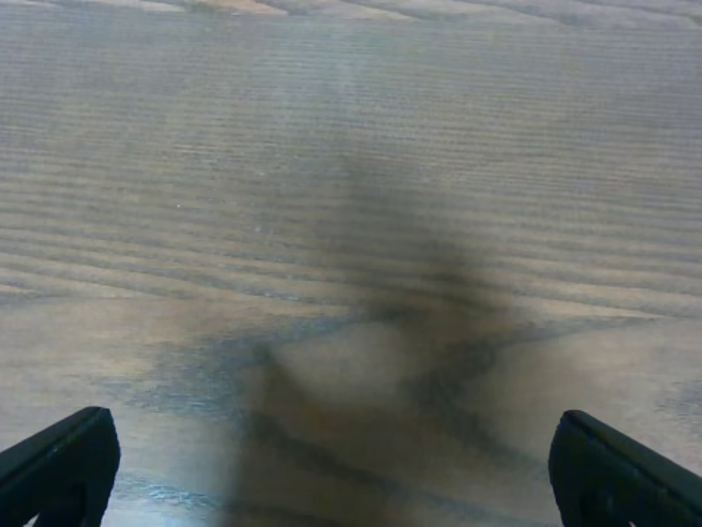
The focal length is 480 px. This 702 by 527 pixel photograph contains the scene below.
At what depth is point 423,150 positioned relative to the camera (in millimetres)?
236

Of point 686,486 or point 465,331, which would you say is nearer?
point 686,486

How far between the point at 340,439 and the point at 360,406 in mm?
15

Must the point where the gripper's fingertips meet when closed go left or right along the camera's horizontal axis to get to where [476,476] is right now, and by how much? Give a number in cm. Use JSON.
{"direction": "right", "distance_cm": 5.1}

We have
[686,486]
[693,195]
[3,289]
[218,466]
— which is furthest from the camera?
[693,195]

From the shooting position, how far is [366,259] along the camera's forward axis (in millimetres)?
209

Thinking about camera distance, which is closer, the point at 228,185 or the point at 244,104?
the point at 228,185

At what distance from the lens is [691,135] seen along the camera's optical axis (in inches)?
9.73

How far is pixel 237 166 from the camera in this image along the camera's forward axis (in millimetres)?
226

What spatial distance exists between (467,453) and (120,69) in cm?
25.3

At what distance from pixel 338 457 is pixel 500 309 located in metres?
0.089

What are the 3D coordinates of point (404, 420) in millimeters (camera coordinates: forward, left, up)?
(181, -20, -60)

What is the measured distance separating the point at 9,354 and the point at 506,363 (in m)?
0.199

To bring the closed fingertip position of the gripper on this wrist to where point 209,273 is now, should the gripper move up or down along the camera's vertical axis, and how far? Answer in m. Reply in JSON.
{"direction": "up", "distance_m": 0.030}

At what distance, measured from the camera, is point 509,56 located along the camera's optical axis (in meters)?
0.266

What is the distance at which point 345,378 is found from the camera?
0.186 m

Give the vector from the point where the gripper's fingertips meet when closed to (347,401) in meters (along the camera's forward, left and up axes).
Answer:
(0.088, -0.004, -0.019)

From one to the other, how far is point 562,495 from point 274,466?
0.355 feet

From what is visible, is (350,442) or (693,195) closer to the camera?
(350,442)

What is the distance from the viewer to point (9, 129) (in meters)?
0.230

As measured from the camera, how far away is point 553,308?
0.668 ft

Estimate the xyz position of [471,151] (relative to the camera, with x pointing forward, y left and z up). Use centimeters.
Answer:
(23.7, -5.9, 5.5)

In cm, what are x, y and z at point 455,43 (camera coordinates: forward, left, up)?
(26.9, -5.8, 12.4)

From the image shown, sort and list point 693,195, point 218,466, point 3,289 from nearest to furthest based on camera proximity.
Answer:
point 218,466
point 3,289
point 693,195

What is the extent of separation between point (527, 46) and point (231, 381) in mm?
239

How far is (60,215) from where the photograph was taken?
0.210 metres

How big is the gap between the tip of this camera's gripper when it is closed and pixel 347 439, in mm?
88
